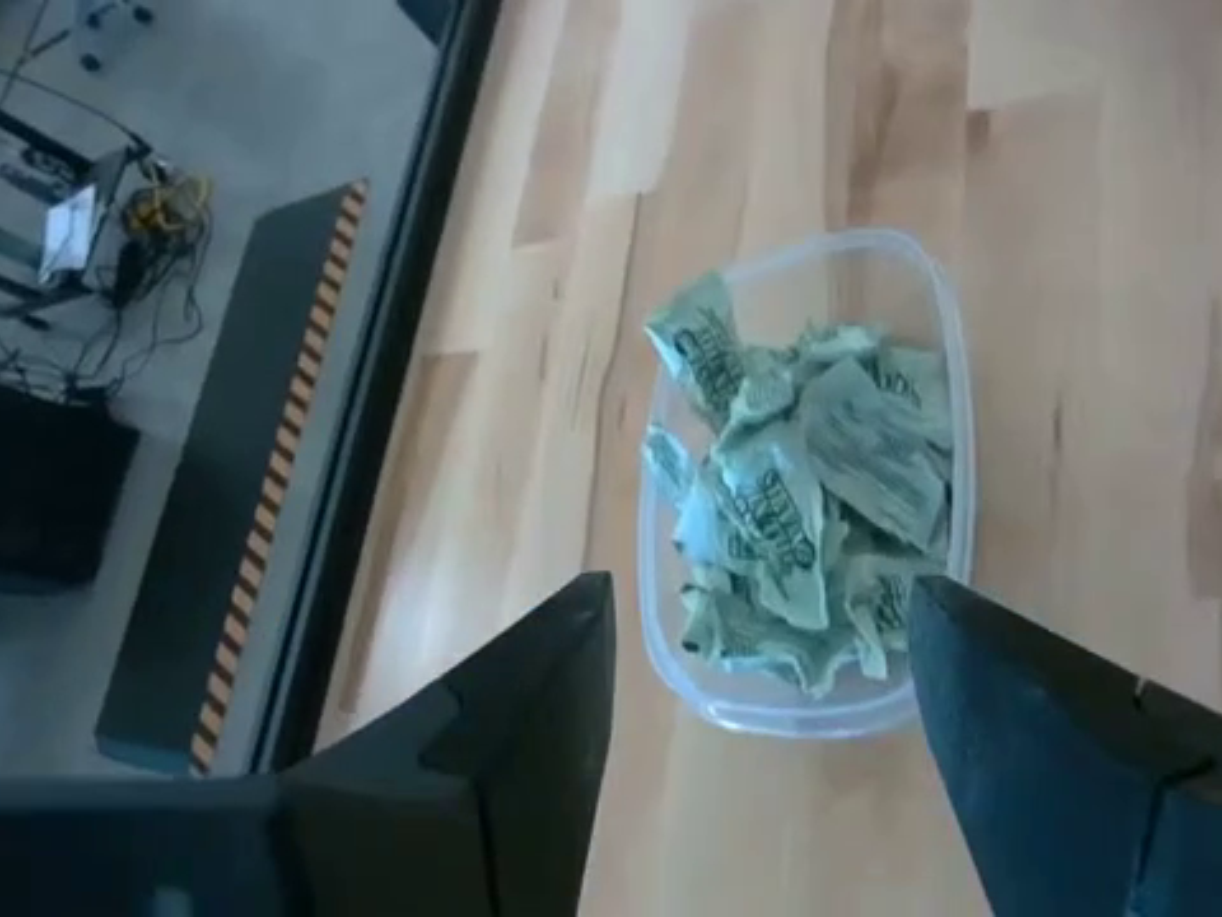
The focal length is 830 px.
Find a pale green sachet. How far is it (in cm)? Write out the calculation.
Location: (691, 329)
Endpoints: (671, 373), (737, 340)
Size in the image = √((737 - 671)² + (373 - 340)²) = 74 px
Real size ≈ 2.4 cm
Distance = focal length · real size / size in the image = 830 · 2.4 / 74 = 26.9 cm
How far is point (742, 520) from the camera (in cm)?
23.1
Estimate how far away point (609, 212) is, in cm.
37.9
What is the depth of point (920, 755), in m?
0.239
